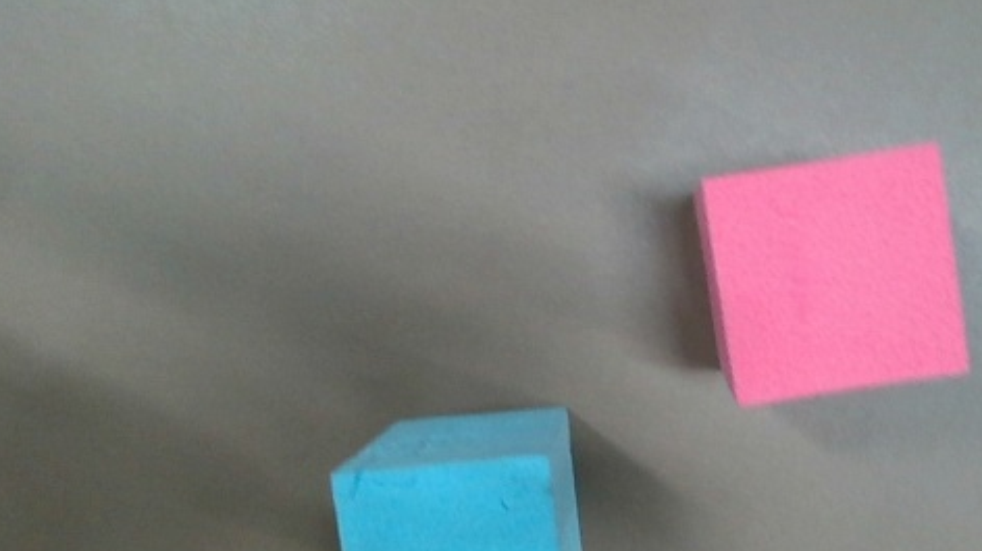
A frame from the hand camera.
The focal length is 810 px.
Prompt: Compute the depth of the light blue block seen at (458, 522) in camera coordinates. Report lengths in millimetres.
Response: Roughly 215 millimetres.

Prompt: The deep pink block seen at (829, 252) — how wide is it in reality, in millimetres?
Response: That'd be about 62 millimetres.

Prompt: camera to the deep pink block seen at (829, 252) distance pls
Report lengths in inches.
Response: Estimated at 8.1 inches.

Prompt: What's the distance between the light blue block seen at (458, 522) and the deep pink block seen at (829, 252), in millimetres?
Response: Somewhere around 120 millimetres.

